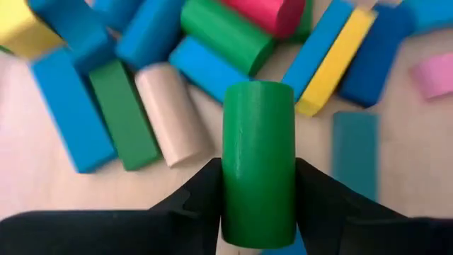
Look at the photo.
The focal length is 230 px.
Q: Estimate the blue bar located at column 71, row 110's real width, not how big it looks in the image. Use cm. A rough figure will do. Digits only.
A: 3
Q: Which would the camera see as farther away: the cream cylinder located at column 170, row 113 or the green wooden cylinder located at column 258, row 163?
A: cream cylinder
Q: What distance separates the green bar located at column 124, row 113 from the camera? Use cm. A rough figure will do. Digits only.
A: 15
